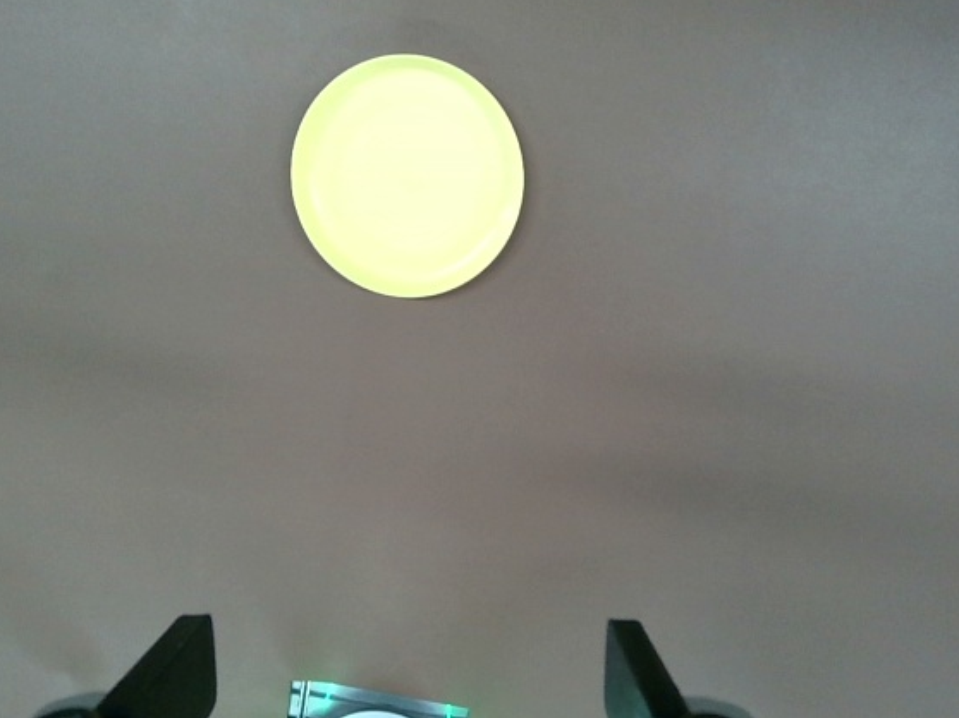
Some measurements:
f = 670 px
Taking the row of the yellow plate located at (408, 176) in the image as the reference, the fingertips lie below it.
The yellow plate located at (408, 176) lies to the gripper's left.
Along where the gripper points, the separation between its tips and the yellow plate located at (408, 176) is 402 mm.
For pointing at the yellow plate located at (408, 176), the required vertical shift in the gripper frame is up.
